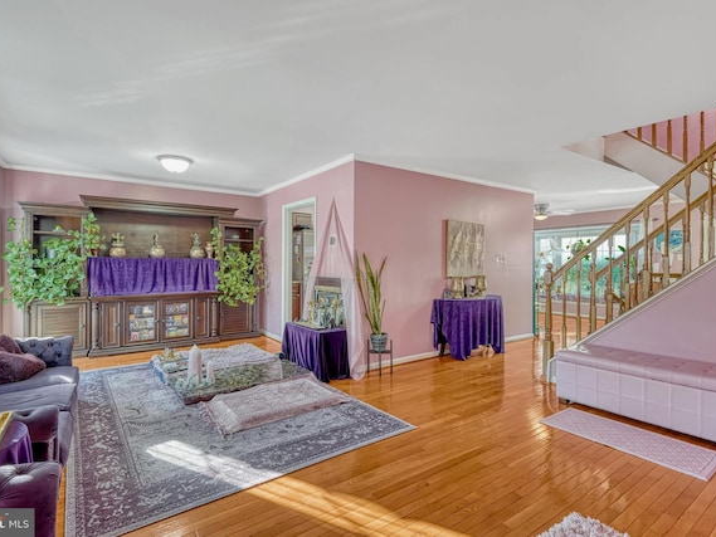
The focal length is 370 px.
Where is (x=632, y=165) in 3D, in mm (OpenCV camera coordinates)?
(3425, -1289, 4746)

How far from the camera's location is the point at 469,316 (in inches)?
201

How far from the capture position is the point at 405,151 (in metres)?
4.30

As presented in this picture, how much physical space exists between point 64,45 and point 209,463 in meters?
2.72

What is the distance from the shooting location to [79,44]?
2167mm

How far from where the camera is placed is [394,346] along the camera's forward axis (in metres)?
4.84

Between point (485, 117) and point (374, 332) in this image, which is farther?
point (374, 332)

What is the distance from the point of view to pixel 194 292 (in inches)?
225

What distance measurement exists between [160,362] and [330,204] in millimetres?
2749

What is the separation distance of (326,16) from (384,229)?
294 cm

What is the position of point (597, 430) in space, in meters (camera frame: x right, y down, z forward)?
(1.89, 1.28, 2.99)

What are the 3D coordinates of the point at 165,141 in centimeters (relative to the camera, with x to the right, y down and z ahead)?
(-205, -135, 393)

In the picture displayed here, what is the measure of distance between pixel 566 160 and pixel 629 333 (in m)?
2.21

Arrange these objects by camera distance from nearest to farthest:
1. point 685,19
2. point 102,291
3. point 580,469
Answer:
point 685,19
point 580,469
point 102,291

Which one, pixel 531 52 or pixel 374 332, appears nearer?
pixel 531 52

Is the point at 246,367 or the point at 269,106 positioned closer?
the point at 269,106

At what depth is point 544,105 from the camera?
3.10 meters

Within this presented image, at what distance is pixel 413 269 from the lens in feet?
16.4

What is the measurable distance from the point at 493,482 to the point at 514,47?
2.62 meters

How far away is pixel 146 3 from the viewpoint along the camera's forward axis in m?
1.82

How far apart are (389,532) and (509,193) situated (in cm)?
559

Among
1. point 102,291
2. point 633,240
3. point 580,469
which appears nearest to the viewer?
point 580,469

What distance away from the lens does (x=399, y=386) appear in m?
3.98
